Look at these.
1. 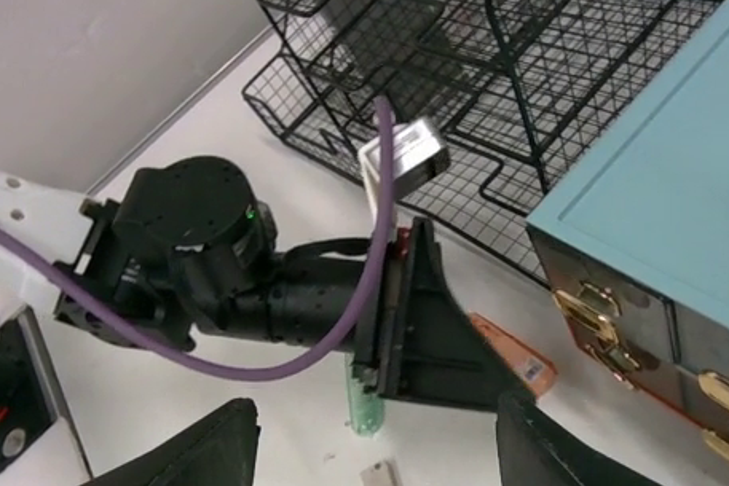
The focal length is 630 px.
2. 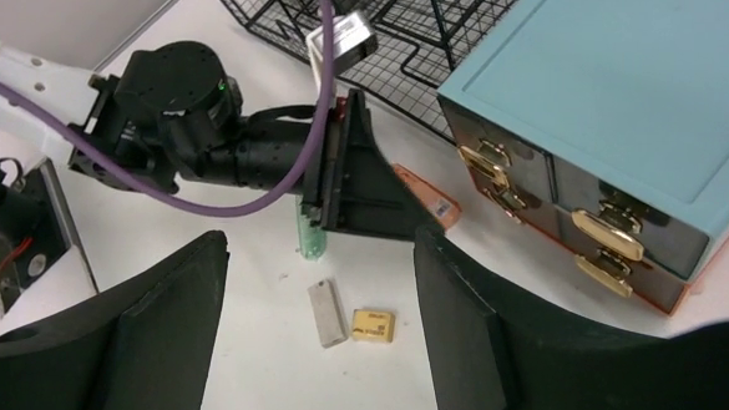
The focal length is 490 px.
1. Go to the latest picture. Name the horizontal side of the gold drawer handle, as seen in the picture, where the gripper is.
left
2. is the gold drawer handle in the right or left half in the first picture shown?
right
